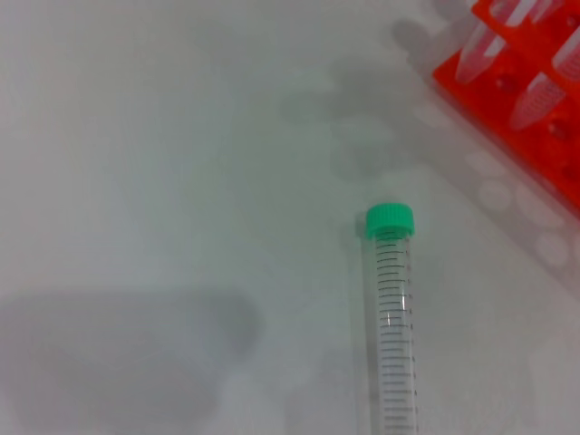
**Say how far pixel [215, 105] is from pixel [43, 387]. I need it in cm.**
About 14.5 cm

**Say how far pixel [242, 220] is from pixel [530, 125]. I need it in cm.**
About 15.7 cm

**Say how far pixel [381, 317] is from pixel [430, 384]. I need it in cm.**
About 3.4 cm

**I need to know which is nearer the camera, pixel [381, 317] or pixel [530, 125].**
Pixel [381, 317]

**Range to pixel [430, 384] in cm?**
About 23.5 cm

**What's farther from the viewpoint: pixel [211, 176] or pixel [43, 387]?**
Pixel [211, 176]

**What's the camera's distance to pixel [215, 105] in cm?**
About 27.0 cm

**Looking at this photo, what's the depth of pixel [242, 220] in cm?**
About 25.0 cm

